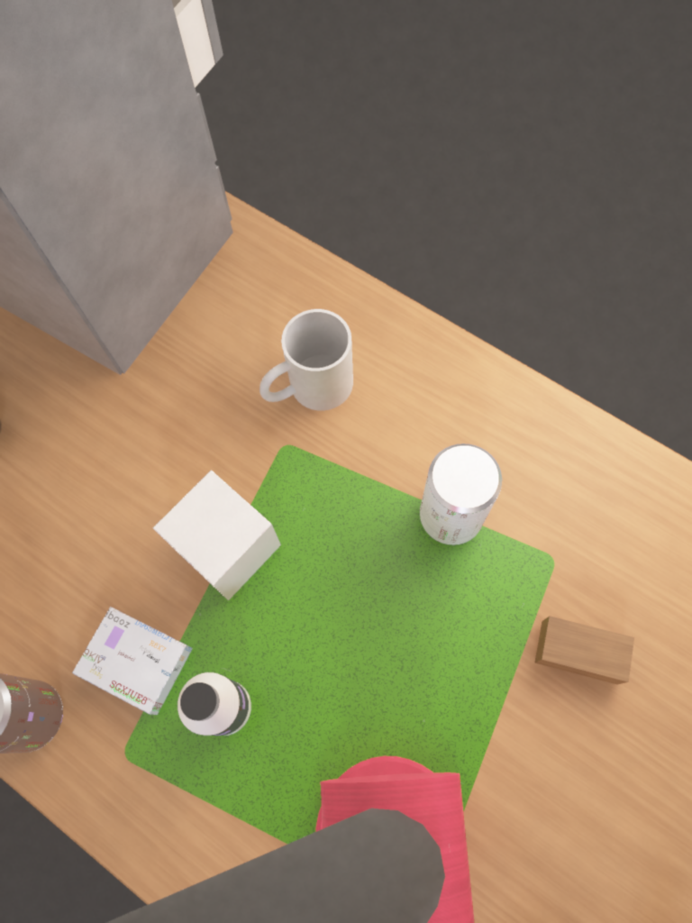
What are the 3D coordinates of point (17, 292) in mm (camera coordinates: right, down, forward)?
(-342, -176, 793)

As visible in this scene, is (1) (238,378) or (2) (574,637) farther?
(1) (238,378)

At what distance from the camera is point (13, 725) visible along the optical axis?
2.066 ft

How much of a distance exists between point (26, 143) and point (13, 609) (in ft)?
1.46

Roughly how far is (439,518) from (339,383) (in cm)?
18.2

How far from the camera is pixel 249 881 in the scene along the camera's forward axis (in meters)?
0.26

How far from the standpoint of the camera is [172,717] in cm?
72.9

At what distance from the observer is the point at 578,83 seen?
1799mm

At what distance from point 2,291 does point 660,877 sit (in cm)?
86.6

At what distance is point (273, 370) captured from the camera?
30.00 inches

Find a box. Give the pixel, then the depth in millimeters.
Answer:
[219, 534], 706 millimeters

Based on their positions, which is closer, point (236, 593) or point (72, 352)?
point (236, 593)

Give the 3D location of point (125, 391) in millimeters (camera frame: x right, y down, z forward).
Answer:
(-246, -78, 851)

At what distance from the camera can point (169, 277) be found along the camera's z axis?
2.764 feet

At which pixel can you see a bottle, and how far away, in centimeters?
[213, 705], 61.7 centimeters

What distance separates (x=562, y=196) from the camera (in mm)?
1688

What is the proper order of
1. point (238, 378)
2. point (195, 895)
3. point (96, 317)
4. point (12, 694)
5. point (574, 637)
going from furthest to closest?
point (238, 378) → point (96, 317) → point (574, 637) → point (12, 694) → point (195, 895)

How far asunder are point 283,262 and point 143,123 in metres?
0.26

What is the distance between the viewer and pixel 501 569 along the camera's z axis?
2.526 feet
